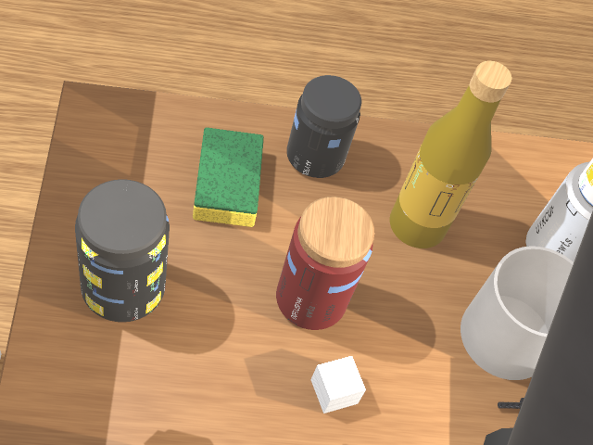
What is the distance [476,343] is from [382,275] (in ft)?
0.373

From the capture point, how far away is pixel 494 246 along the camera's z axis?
945 millimetres

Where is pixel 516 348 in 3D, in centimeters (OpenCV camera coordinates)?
(19.4, 11.1, 81.5)

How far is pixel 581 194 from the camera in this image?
0.851 meters

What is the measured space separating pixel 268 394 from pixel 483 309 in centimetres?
20.8

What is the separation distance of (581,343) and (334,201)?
1.297 feet

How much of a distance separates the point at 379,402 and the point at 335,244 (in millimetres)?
171

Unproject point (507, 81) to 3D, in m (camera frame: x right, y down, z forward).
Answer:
(0.171, -0.115, 0.751)

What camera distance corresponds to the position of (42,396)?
0.787m

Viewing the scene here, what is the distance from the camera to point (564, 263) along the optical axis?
0.837 meters

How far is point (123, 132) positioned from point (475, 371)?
429 mm

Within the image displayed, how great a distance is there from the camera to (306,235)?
75.7cm

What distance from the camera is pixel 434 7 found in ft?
7.427

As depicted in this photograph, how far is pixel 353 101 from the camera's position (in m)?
0.888

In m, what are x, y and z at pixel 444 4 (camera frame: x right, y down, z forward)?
(0.365, -0.540, 2.276)

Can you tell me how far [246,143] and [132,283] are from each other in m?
0.225

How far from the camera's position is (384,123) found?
100.9cm

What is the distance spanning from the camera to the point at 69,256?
0.863m
